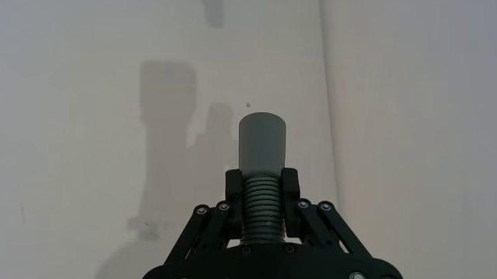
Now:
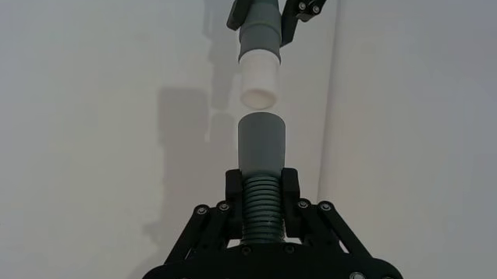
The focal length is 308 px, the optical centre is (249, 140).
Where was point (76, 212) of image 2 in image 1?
[106, 144]
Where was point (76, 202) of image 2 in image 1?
[104, 135]
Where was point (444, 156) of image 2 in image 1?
[443, 26]
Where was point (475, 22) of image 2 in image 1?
out of view
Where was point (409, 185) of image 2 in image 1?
[413, 65]
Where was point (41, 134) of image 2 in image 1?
[50, 76]
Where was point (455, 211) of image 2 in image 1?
[461, 76]
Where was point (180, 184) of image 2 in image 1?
[196, 104]
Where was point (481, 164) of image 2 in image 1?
[481, 23]
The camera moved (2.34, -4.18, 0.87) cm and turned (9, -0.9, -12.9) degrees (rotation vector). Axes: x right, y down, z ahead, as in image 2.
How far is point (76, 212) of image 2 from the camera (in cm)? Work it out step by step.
Match in image 1: (106, 144)
Lens distortion: small
Without the rotation = (106, 144) rotated by (-9, 0.9, 12.9) degrees = (108, 161)
Shift in y = 161 − 212 = -51 px
Pixels from centre = 161 − 140 = 21 px
Depth = (focal length × move down − pixels from centre × move ahead) ÷ shift = (308 × (-4.18) − 21 × 0.87) ÷ (-51) = (-1287.44 − 18.27) ÷ (-51) = -1305.71 ÷ (-51) = 25.6 cm
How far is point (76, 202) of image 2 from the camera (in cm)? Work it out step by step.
Match in image 1: (104, 135)
Lens distortion: small
Without the rotation = (104, 135) rotated by (-9, 0.9, 12.9) degrees = (109, 151)
Shift in y = 151 − 202 = -51 px
Pixels from centre = 151 − 140 = 11 px
Depth = (focal length × move down − pixels from centre × move ahead) ÷ shift = (308 × (-4.18) − 11 × 0.87) ÷ (-51) = (-1287.44 − 9.57) ÷ (-51) = -1297.01 ÷ (-51) = 25.4 cm
